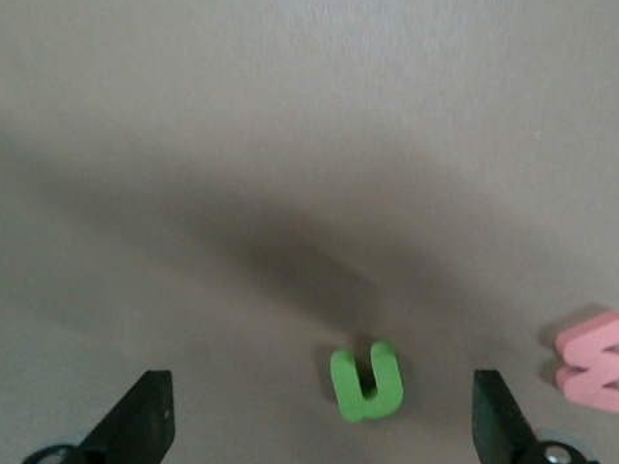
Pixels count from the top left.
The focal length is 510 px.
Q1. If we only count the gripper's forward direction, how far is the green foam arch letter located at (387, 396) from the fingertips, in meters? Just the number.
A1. 0.013

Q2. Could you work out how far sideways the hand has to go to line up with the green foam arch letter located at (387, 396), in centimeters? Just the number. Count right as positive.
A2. 2.1

